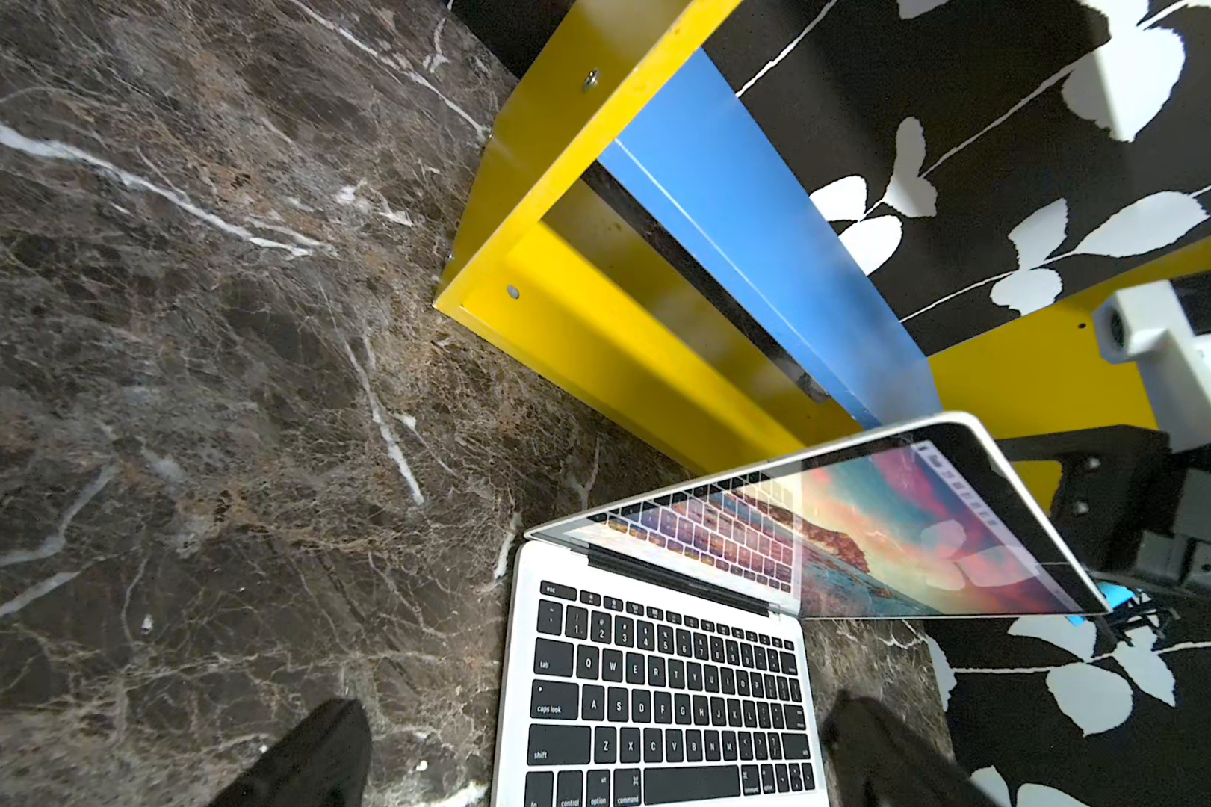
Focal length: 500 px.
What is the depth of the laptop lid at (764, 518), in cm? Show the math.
Actual size ≈ 20.2 cm
Endpoints: (549, 523), (1042, 512)
Apparent size = √((1042 − 549)² + (523 − 512)²) = 493 px
Depth = focal length × actual size ÷ apparent size = 500 × 20.2 ÷ 493 = 20.5 cm
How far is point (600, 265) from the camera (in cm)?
41.6
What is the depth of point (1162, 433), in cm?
22.7
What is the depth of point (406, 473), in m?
0.250
